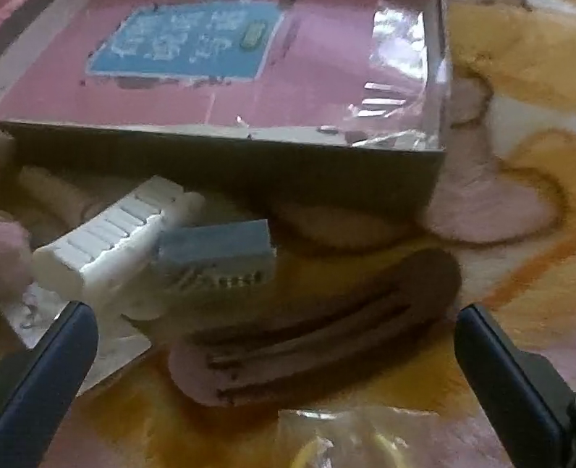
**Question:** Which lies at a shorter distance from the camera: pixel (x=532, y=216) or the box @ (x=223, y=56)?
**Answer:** pixel (x=532, y=216)

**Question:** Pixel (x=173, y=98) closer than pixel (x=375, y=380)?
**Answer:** No.

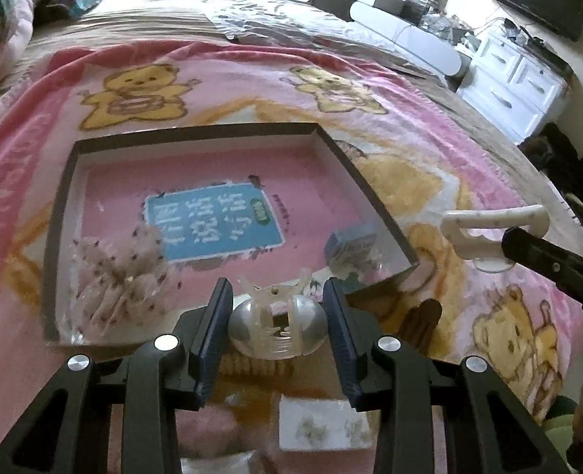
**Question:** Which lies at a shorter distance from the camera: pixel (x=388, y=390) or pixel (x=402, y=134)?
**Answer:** pixel (x=388, y=390)

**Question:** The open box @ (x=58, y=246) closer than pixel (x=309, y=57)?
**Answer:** Yes.

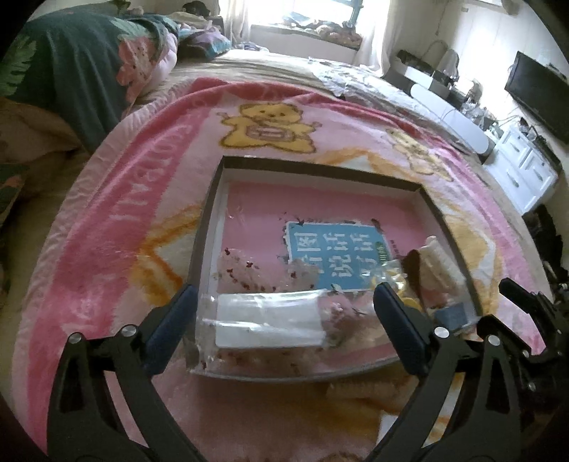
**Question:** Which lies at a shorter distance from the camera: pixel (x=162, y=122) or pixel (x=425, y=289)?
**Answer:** pixel (x=425, y=289)

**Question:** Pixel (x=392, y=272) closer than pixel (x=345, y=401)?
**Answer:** No.

